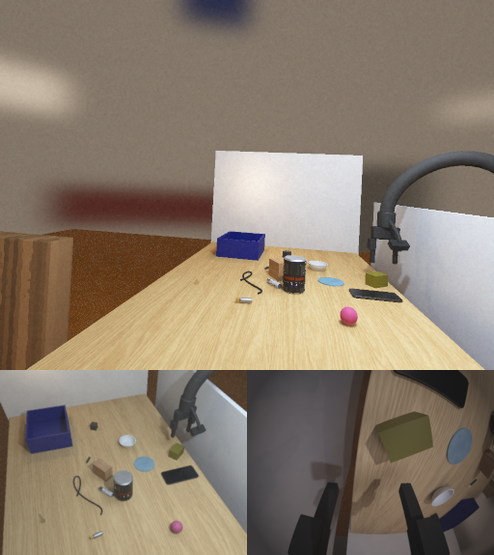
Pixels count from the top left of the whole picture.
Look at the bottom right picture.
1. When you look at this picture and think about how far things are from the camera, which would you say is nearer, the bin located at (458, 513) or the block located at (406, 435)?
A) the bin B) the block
B
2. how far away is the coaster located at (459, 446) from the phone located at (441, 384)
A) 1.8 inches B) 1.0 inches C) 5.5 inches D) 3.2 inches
C
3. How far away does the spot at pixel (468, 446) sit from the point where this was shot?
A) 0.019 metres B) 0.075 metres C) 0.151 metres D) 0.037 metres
C
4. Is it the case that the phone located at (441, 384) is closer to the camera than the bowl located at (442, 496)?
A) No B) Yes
B
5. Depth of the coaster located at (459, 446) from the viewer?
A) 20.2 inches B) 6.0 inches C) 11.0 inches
B
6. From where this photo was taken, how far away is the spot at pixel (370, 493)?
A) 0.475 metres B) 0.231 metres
B
